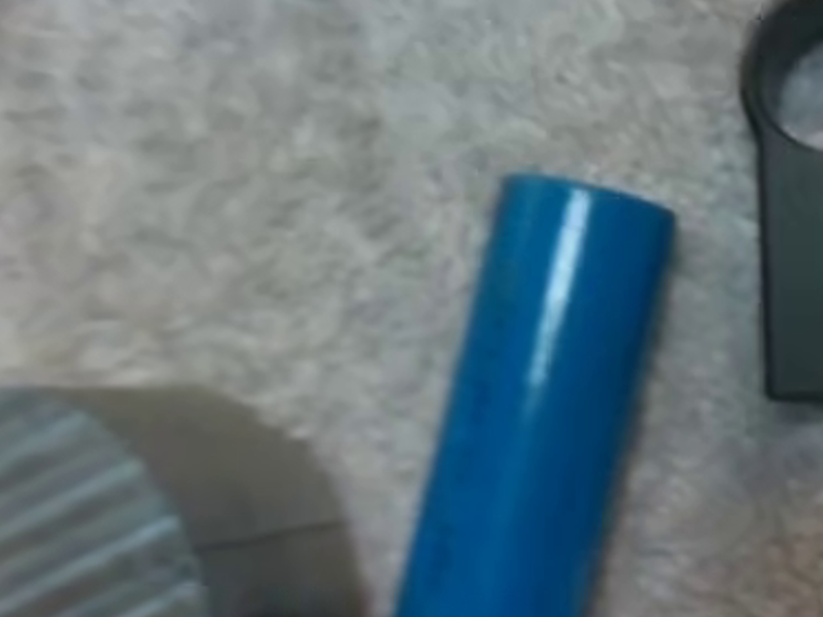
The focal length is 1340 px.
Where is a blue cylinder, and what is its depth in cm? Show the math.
Position in the image: (496, 587)
Edge pixels: (430, 480), (604, 524)
Apparent size = √((604 - 430)² + (524 - 480)²) = 179 px
Real size ≈ 1.7 cm
Depth = focal length × real size / apparent size = 1340 × 1.7 / 179 = 12.7 cm
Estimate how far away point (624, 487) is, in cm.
13.6
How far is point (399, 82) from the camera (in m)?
0.149
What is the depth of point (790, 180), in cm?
12.2
